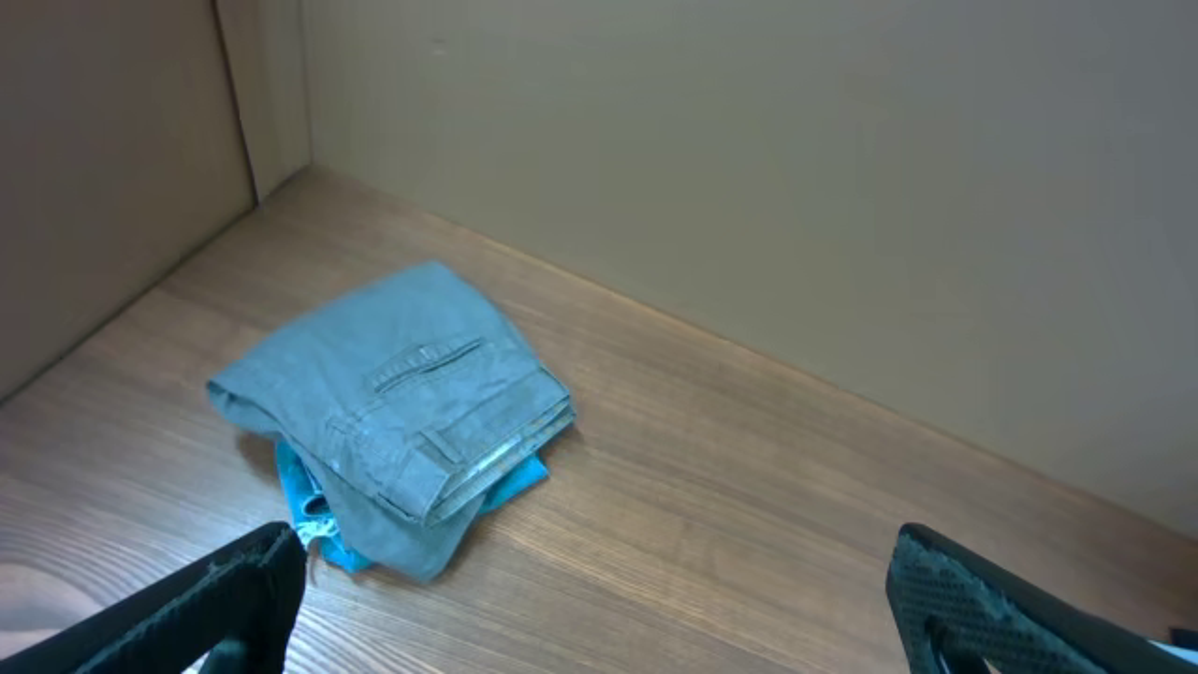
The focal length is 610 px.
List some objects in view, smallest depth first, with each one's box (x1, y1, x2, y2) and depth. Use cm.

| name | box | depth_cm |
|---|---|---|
| bright blue cloth | [275, 442, 548, 573] | 50.1 |
| folded blue denim shorts | [208, 262, 575, 580] | 54.3 |

